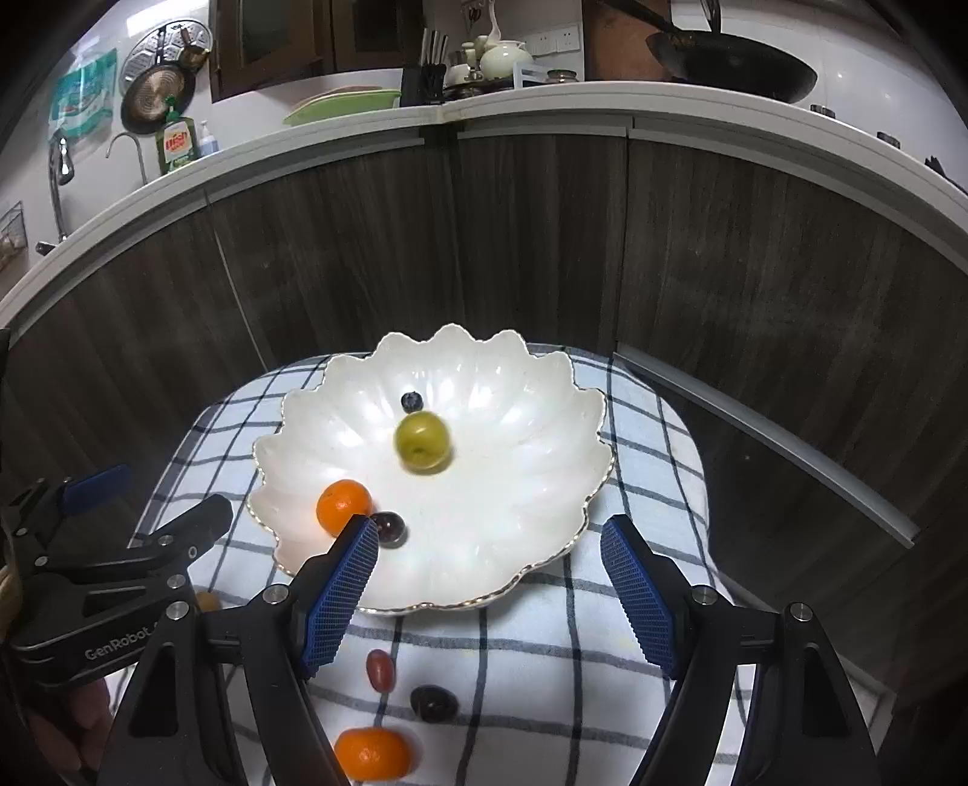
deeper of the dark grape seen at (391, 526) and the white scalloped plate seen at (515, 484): The white scalloped plate.
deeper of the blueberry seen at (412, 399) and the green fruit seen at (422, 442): The blueberry.
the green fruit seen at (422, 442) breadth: 1.8 inches.
